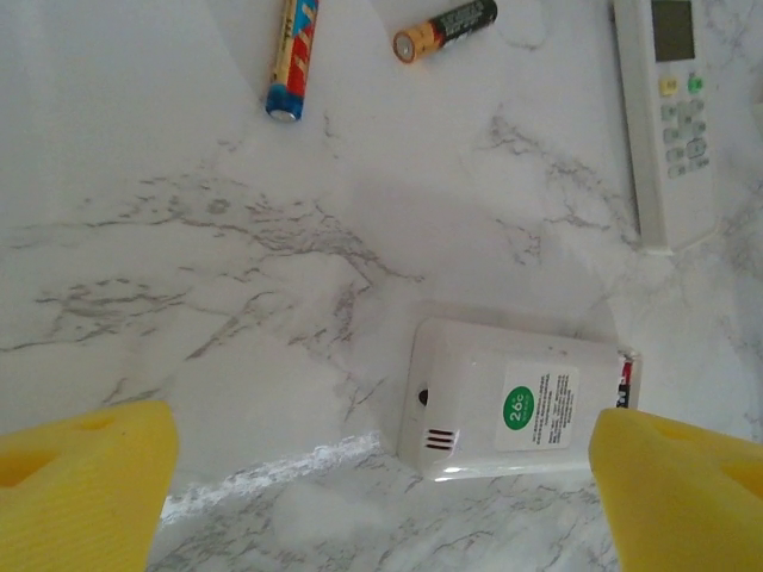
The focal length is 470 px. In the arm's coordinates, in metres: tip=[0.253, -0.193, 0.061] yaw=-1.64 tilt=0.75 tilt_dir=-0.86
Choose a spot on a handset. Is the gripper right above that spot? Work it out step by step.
Handset: pixel (668, 119)
Where the gripper would land: (288, 380)
Error right in the image ≈ 0.175 m
Error up in the image ≈ 0.105 m
Image right, in the arm's axes = (cos(yaw), sin(yaw)) = (cos(-1.64), sin(-1.64)) = (-0.069, -0.998)
Image up, in the arm's axes = (-sin(yaw), cos(yaw)) = (0.998, -0.069)
Move = error right × image right + error up × image up = 0.175 × (-0.069, -0.998) + 0.105 × (0.998, -0.069) = (0.093, -0.182) m
Target = tip + move = (0.253, -0.193) + (0.093, -0.182) = (0.346, -0.375) m
Distance to move = √(0.093² + (-0.182)²) = 0.204 m
Lined up (within 0.02 m)? 0.204 ≥ 0.02, so no
